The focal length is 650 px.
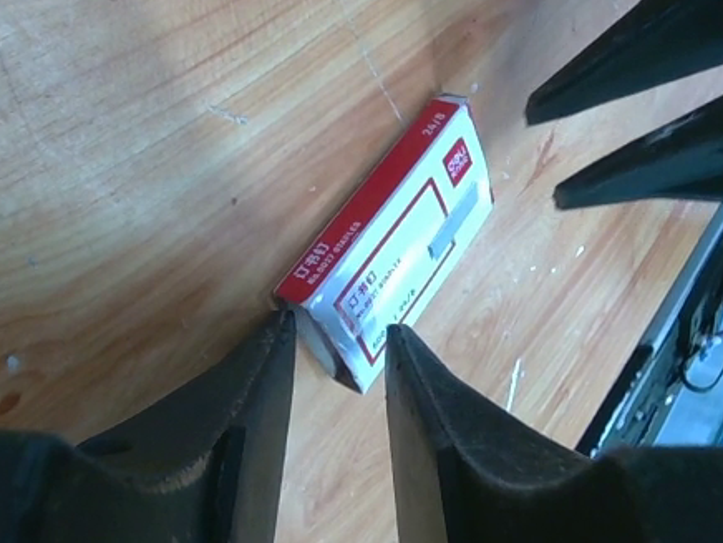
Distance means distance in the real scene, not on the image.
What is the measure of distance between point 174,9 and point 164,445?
0.074 meters

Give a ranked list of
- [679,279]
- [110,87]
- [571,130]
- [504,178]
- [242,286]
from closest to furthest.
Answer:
1. [110,87]
2. [242,286]
3. [504,178]
4. [571,130]
5. [679,279]

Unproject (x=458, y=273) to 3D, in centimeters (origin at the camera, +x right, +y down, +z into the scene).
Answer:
(3.1, 0.0, 21.2)

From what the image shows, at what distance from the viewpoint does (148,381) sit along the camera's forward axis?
12.7 centimetres

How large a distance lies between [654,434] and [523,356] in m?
0.308

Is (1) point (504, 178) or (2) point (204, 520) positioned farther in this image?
(1) point (504, 178)

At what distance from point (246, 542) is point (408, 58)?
0.385 ft

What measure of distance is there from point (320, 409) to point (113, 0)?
0.113 m

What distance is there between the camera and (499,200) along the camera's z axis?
21.9 cm

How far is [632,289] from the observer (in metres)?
0.377

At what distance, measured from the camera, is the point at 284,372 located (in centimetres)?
14.0

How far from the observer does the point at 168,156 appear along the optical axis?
115mm

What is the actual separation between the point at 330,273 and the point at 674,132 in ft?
0.303

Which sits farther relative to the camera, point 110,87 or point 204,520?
point 110,87

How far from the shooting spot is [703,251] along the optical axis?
483mm

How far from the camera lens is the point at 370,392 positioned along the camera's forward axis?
19.1cm

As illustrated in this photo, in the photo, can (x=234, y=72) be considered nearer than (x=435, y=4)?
Yes

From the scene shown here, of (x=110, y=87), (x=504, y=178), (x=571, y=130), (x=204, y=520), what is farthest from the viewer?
(x=571, y=130)

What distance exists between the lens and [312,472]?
7.08 inches

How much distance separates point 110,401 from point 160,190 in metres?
0.041

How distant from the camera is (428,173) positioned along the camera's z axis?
16.0 centimetres

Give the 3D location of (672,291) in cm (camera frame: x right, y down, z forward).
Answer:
(21.8, 1.4, 46.2)

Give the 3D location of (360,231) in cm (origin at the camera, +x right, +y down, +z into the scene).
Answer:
(0.0, -0.9, 14.9)
